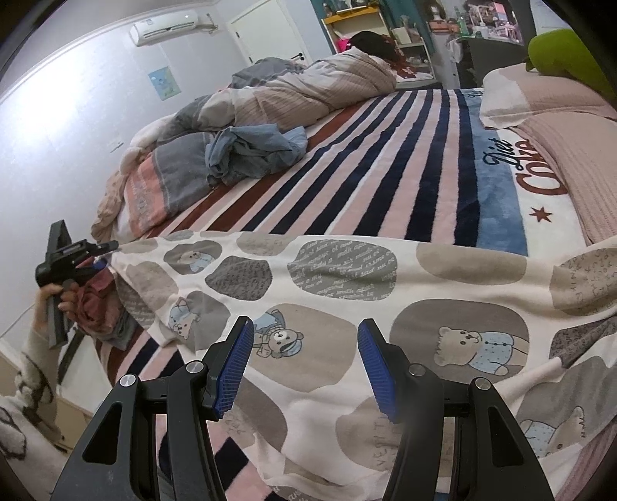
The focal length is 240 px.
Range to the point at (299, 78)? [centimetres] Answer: 68 cm
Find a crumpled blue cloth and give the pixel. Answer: (254, 153)
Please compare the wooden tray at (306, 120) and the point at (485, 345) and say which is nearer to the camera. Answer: no wooden tray in view
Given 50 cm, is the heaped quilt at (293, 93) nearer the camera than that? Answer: no
